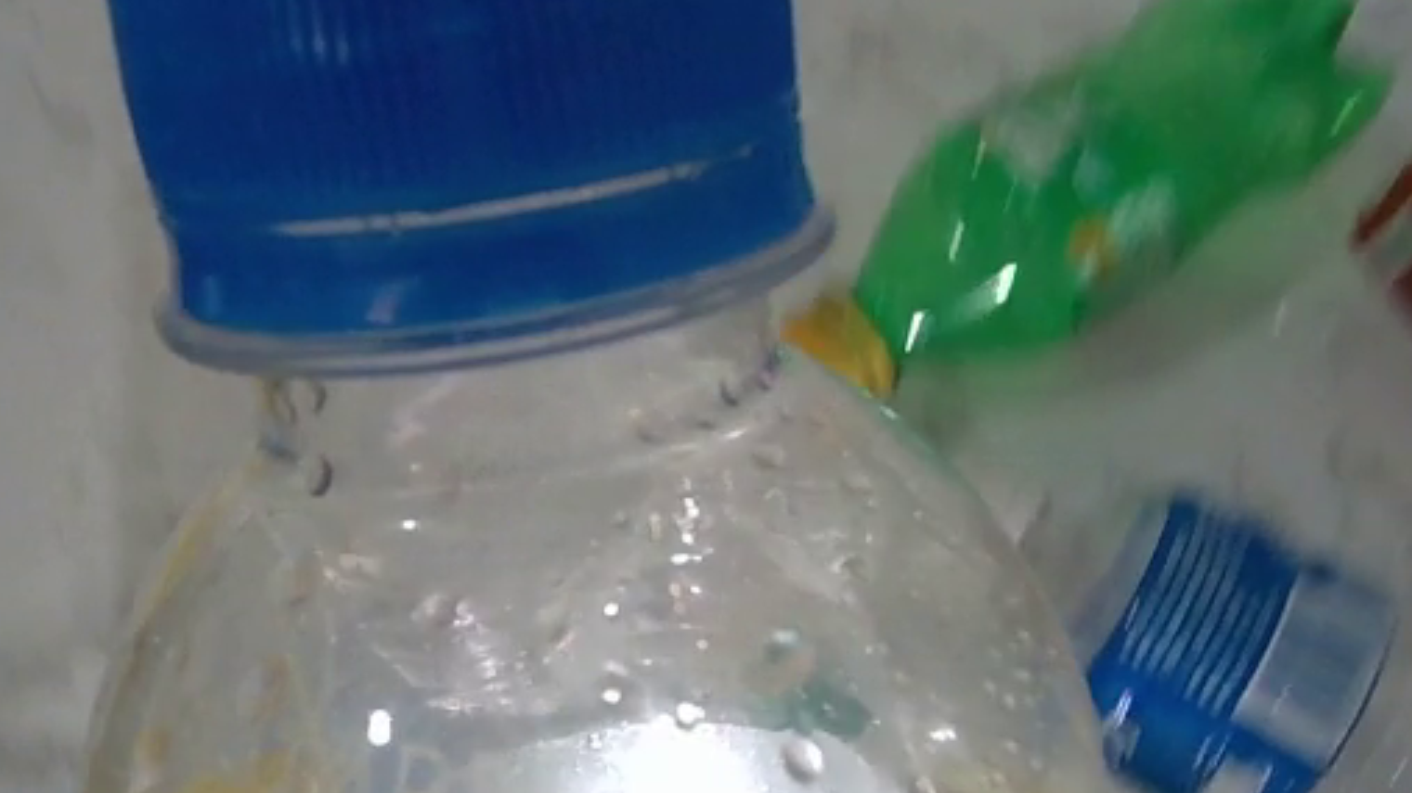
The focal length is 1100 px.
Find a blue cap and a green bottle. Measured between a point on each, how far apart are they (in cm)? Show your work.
Blue cap: pixel (460, 82), depth ≈ 6.2 cm
Green bottle: pixel (1065, 193), depth ≈ 25.4 cm
Gap across the image ≈ 11.6 cm
Depth gap = 25.4 - 6.2 = 19.2 cm
Total distance = √(gap across the image² + depth gap²) = √(11.6² + 19.2²) = 22.4 cm
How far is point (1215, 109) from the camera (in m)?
0.256
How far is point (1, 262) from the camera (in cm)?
37.8
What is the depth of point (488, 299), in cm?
6.3
